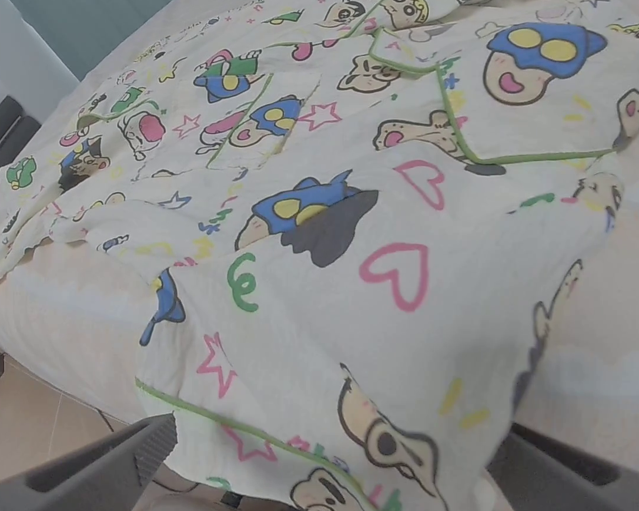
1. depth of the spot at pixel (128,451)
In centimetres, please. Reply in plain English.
The spot at pixel (128,451) is at a depth of 5.9 cm.
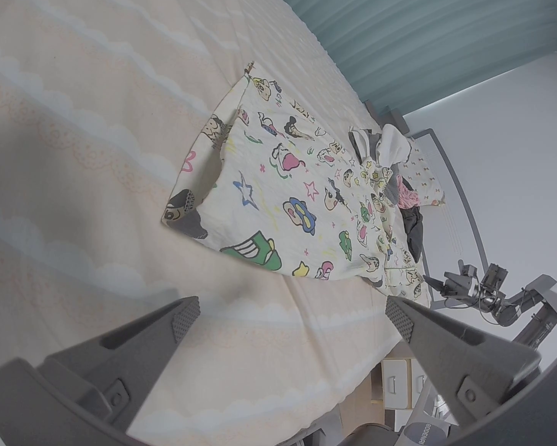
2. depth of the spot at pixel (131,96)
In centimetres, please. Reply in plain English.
The spot at pixel (131,96) is at a depth of 11.2 cm.
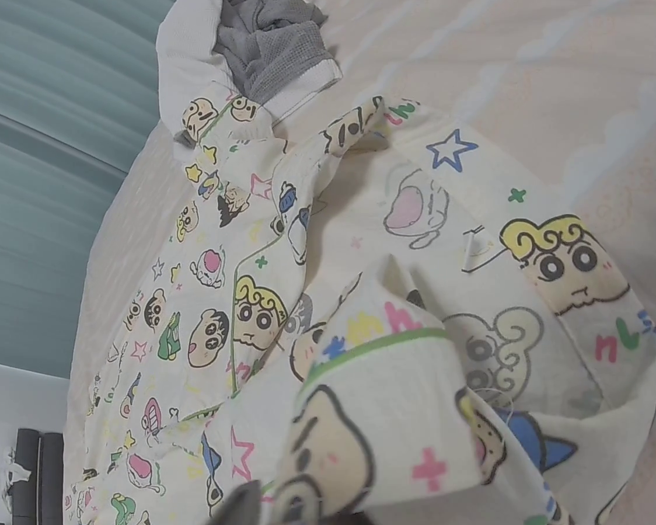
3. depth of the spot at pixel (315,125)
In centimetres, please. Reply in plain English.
The spot at pixel (315,125) is at a depth of 25.1 cm.
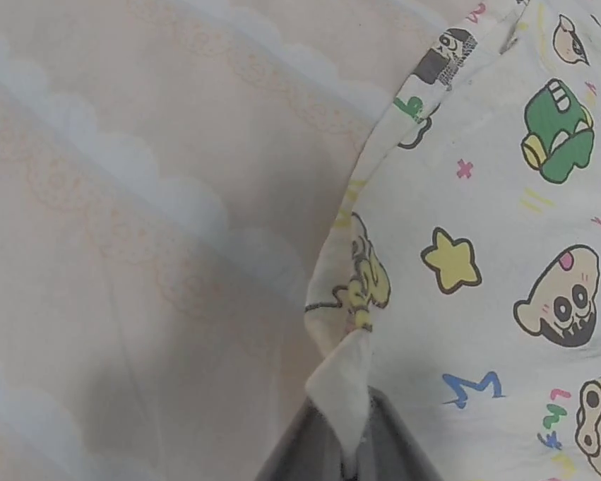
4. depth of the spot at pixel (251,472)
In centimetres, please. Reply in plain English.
The spot at pixel (251,472) is at a depth of 9.8 cm.
